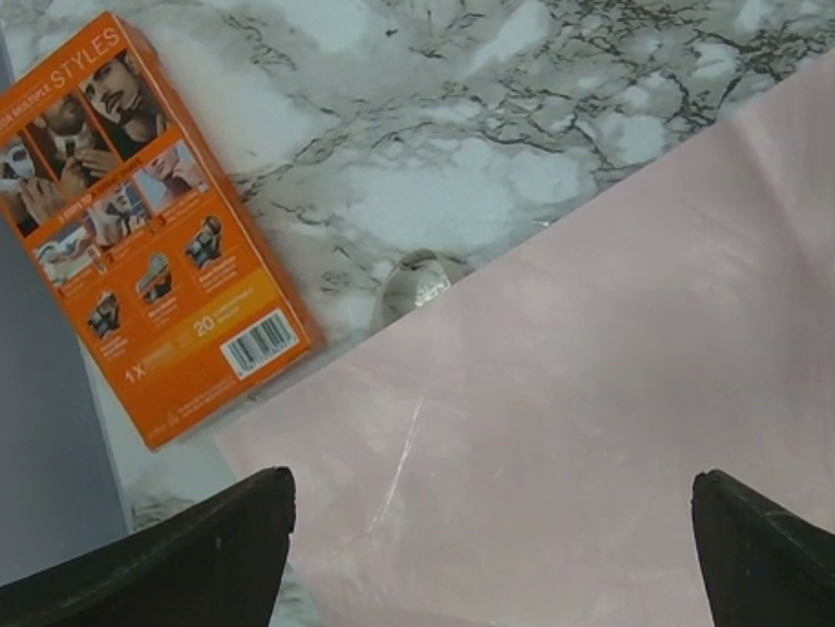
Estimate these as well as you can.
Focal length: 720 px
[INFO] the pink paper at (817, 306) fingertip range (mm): 223
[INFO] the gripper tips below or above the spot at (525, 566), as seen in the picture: above
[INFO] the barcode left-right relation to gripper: left
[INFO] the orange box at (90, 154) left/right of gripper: left
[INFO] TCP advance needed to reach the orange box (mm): 211
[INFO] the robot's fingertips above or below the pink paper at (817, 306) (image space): below
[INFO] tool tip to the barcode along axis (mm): 145
